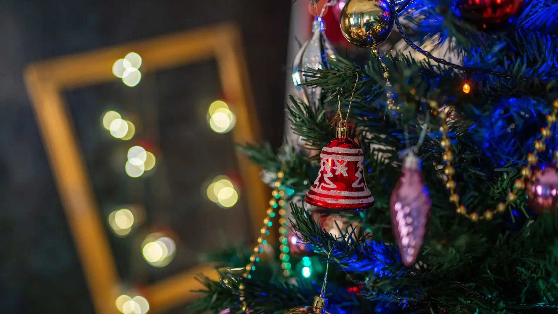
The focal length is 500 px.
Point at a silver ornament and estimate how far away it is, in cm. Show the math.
Location: (312, 60)
Edges: (303, 100), (320, 18)
Size in the image = √((320 − 303)² + (100 − 18)²) = 84 px
Actual size ≈ 9.0 cm
Distance = focal length × actual size / size in the image = 500 × 9.0 / 84 = 53.6 cm
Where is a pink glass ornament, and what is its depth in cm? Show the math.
Location: (409, 209)
Edges: (408, 265), (411, 154)
Size in the image = √((411 − 408)² + (265 − 154)²) = 111 px
Actual size ≈ 9.5 cm
Distance = focal length × actual size / size in the image = 500 × 9.5 / 111 = 42.8 cm
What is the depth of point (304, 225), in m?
0.467
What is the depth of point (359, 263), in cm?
46.6
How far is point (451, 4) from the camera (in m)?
0.466
